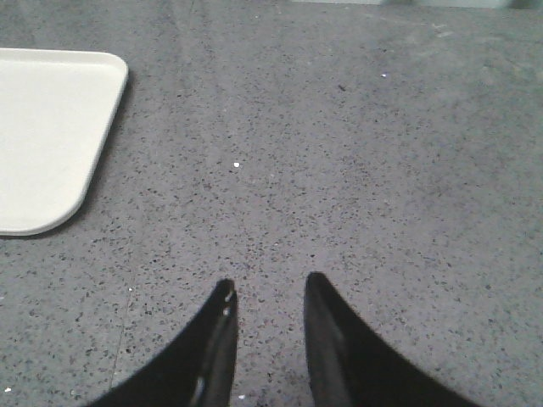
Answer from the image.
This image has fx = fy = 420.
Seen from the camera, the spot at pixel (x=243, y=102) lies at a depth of 406 mm.
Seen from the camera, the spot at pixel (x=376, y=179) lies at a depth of 345 mm.
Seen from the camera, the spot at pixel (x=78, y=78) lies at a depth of 410 mm.
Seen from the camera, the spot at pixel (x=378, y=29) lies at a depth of 516 mm.
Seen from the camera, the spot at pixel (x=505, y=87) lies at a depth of 445 mm.
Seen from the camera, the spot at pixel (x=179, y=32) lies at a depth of 487 mm.
